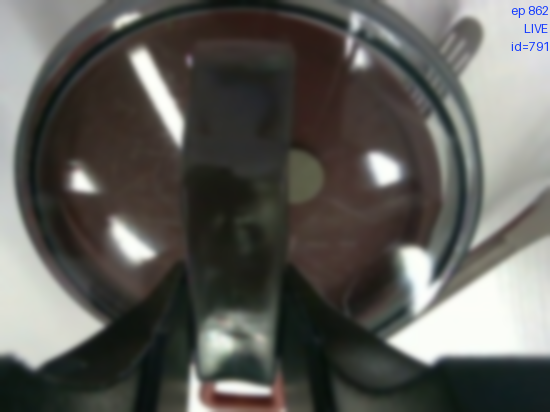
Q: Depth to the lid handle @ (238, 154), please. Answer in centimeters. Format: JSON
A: {"answer_cm": 10.5}
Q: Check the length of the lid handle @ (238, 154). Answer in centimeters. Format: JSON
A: {"answer_cm": 8.7}
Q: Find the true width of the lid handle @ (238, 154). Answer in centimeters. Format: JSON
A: {"answer_cm": 2.3}
